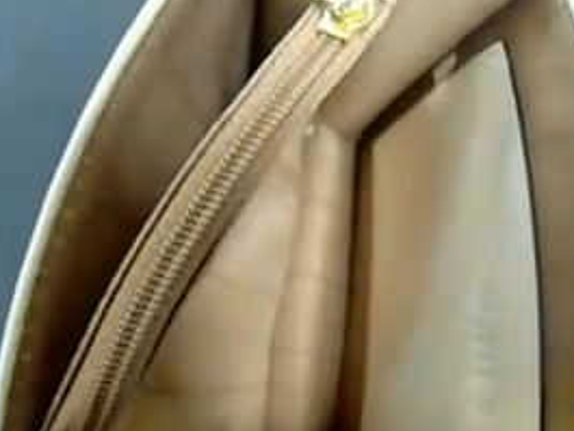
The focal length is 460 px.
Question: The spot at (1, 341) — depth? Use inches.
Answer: Its depth is about 5 in.

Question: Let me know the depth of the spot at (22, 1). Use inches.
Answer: Its depth is about 6 in.

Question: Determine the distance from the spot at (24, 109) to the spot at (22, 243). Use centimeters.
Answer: roughly 5 cm

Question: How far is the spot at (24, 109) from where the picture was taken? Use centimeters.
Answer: The spot at (24, 109) sits about 15 cm away.

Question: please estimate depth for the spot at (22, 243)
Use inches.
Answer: Close to 6 in.

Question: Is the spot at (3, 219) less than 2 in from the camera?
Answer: No.

